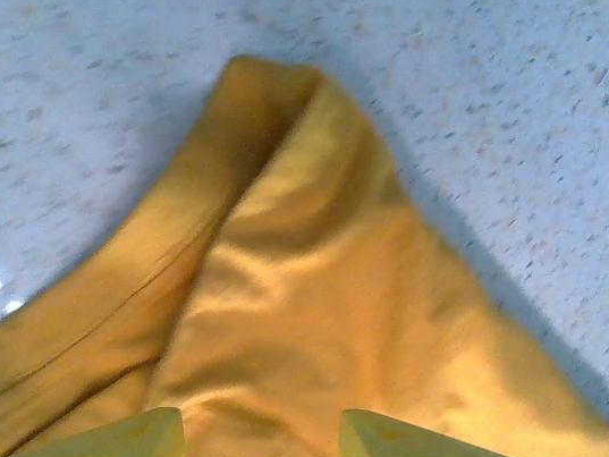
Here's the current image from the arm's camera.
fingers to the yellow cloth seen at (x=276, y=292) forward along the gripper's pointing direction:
5.9 centimetres
